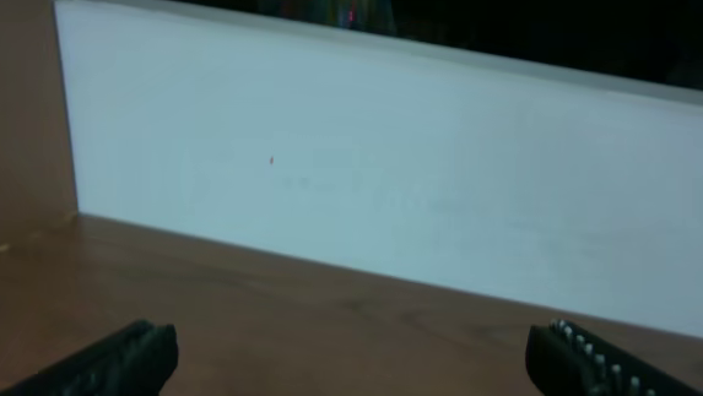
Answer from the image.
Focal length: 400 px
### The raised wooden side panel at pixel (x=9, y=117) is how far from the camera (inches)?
It's about 22.1 inches away.

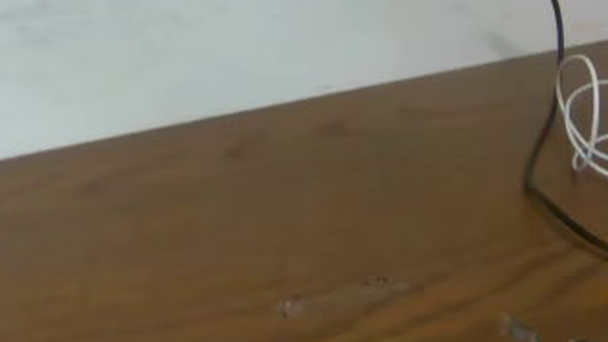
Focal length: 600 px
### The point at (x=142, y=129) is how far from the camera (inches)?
It's about 24.2 inches away.

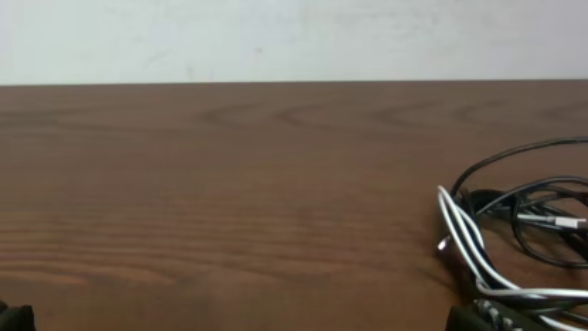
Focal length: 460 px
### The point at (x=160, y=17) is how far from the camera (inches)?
It's about 21.7 inches away.

